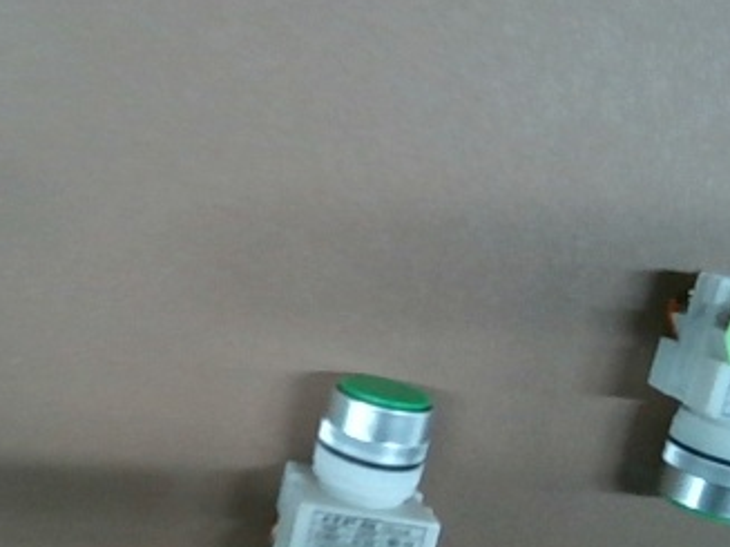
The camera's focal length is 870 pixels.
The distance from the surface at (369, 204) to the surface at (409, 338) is 0.04 m.
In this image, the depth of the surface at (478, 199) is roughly 0.23 m.
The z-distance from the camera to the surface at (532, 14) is 0.22 m.
